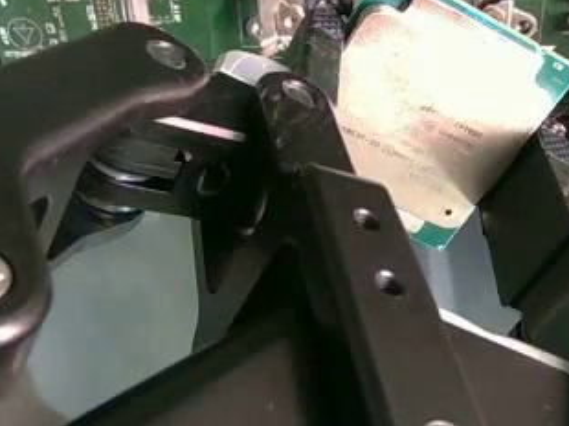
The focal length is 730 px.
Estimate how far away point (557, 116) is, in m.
0.280
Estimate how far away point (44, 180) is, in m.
0.083
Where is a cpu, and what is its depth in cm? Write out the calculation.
Position in the image: (446, 122)
Edge pixels: (343, 49), (509, 160)
Size in the image = √((509 − 343)² + (160 − 49)²) = 200 px
Real size ≈ 4.0 cm
Depth = focal length × real size / size in the image = 730 × 4.0 / 200 = 14.6 cm
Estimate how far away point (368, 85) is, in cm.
14.1
